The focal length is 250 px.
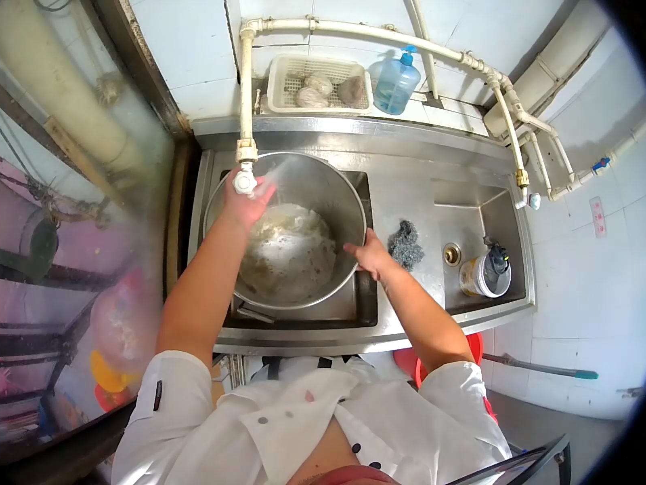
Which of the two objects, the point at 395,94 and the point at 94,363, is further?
the point at 94,363

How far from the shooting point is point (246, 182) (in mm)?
411

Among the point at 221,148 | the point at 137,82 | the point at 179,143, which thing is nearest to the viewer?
the point at 137,82

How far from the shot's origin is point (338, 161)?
820 mm

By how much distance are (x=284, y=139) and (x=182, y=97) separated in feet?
1.17

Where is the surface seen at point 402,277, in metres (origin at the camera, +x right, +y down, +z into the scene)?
(0.158, 0.070, 0.468)

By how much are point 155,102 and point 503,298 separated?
167.8cm

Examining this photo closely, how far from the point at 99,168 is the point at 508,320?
1.52 m

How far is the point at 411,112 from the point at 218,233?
2.577 feet

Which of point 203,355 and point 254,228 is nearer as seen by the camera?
point 203,355

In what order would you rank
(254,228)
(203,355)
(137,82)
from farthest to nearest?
(254,228) → (137,82) → (203,355)

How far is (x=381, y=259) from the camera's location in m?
0.51

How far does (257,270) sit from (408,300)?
2.091 feet

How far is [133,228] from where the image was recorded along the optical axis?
62.2 centimetres

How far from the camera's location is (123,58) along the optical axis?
0.29m

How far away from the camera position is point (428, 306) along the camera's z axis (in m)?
0.42

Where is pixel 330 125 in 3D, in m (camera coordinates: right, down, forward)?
(0.031, -0.363, 0.711)

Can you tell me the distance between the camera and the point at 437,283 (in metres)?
0.78

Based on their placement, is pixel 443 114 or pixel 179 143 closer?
pixel 179 143

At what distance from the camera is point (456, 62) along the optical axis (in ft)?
2.11

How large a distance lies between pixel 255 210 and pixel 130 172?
0.40 metres

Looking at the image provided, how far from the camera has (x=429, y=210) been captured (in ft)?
2.71

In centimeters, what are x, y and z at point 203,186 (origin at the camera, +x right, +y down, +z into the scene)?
(-38.6, -18.2, 72.5)
